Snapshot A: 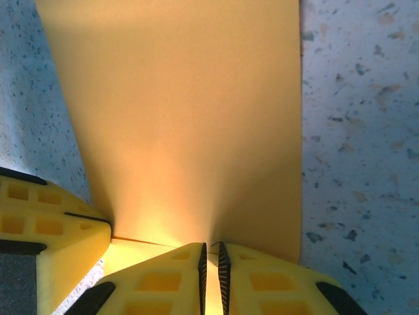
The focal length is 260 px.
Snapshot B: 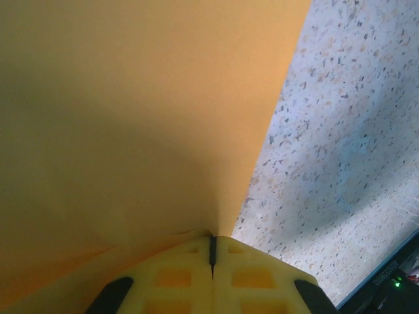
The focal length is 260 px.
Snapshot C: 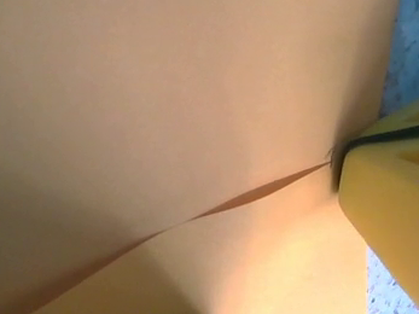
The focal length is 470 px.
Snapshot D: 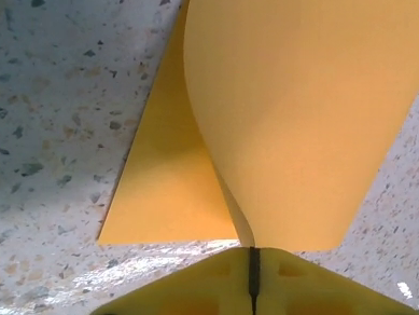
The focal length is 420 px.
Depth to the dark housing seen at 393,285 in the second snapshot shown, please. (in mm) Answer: about 283 millimetres
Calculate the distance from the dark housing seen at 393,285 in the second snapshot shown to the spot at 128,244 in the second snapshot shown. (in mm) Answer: about 332 millimetres
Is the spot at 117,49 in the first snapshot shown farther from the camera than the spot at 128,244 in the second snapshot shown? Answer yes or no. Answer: yes
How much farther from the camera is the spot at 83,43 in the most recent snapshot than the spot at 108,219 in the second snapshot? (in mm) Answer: 23 millimetres
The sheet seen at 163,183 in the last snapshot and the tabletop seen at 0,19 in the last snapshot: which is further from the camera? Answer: the sheet
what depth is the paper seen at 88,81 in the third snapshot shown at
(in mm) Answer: about 61 millimetres
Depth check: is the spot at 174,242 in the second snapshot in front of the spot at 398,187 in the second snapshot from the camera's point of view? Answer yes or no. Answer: yes
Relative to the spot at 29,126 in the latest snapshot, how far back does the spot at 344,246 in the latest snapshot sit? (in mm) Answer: about 87 millimetres
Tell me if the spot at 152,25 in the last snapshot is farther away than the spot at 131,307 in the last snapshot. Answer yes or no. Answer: yes
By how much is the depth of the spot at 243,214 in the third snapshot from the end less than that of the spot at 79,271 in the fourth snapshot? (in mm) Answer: 22 millimetres
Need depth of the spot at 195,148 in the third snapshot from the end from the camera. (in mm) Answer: about 72 millimetres
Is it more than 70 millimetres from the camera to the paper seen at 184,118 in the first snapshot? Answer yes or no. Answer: yes
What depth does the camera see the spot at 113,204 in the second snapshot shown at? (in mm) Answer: about 65 millimetres
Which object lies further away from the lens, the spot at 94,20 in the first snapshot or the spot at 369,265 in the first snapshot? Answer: the spot at 94,20 in the first snapshot
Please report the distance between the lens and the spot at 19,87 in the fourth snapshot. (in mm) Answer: about 89 millimetres
